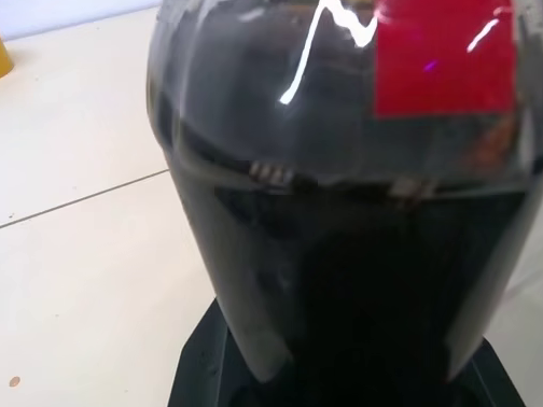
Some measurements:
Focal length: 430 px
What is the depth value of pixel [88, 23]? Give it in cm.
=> Pixel [88, 23] sits 55.3 cm from the camera.
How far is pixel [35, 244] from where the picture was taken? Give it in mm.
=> The distance from the camera to pixel [35, 244] is 221 mm.
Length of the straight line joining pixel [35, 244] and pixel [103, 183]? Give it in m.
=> The distance separating pixel [35, 244] and pixel [103, 183] is roughly 0.054 m.
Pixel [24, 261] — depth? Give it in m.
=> The depth of pixel [24, 261] is 0.213 m.
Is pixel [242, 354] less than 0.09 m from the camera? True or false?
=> True.
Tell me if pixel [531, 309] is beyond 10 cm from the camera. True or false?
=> True.
